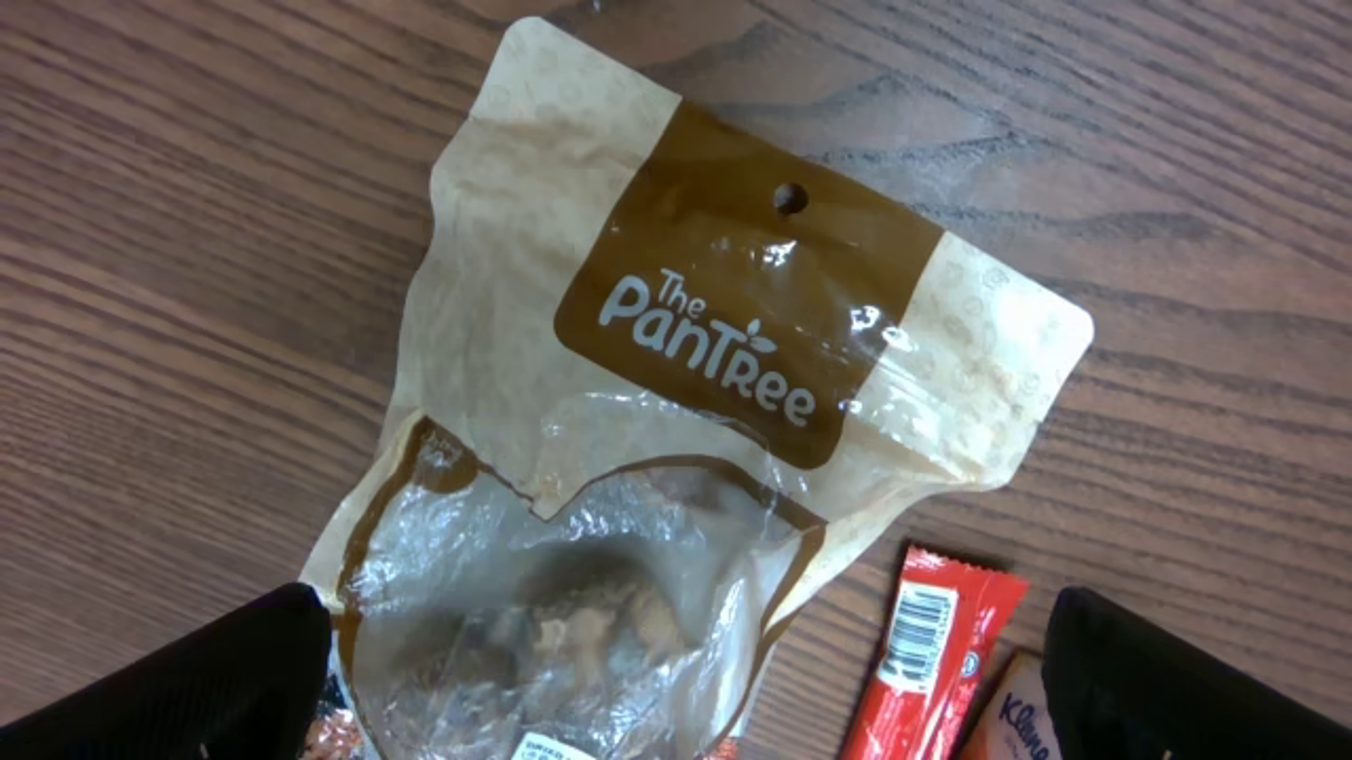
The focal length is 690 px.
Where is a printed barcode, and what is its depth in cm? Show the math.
Location: (922, 615)
Edge pixels: (889, 630), (944, 644)
Size in pixels = √((944 − 889)² + (644 − 630)²) = 57 px
Real size ≈ 1.5 cm
Distance = focal length × real size / size in pixels = 690 × 1.5 / 57 = 18.2 cm
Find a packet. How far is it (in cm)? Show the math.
Location: (960, 598)
Edge pixels: (884, 653), (978, 683)
Size in pixels = √((978 − 884)² + (683 − 653)²) = 99 px
Real size ≈ 2.8 cm
Distance = focal length × real size / size in pixels = 690 × 2.8 / 99 = 19.5 cm
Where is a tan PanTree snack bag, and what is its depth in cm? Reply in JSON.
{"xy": [721, 359], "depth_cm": 15.4}
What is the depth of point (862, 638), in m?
0.203
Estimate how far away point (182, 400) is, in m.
0.192
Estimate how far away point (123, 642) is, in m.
0.218
